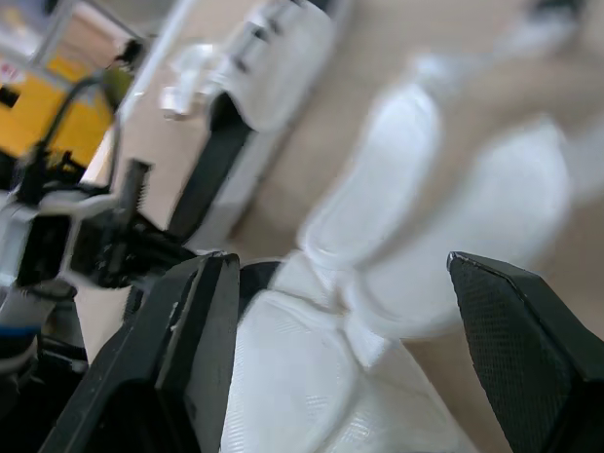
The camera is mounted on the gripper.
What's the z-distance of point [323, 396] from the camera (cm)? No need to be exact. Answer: ~13 centimeters.
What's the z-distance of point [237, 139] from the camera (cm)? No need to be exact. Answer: ~30 centimeters.
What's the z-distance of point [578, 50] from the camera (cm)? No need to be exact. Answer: ~17 centimeters.
